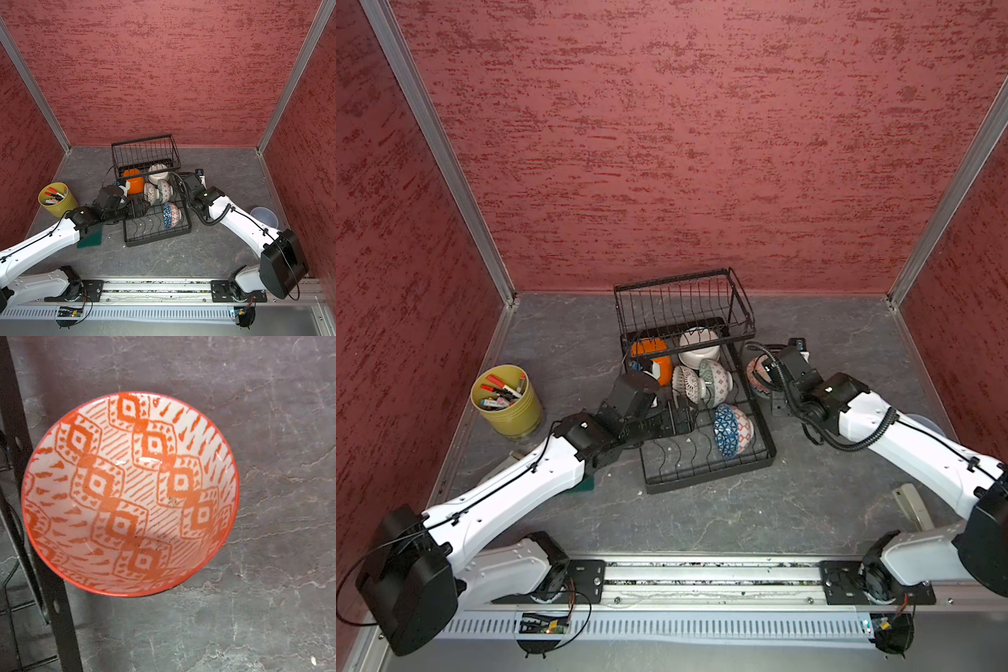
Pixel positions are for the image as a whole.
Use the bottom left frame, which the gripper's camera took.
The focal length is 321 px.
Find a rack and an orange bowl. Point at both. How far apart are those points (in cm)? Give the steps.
Rack: pixel (54, 599), depth ≈ 17.5 cm
Orange bowl: pixel (130, 493), depth ≈ 22.2 cm
Difference in the image plane ≈ 7.0 cm
Depth difference = 22.2 − 17.5 = 4.7 cm
Distance = √(difference in the image plane² + depth difference²) = √(7.0² + 4.7²) = 8.4 cm
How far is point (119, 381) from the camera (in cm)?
26.7
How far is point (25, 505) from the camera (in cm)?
16.8
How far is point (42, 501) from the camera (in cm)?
18.0
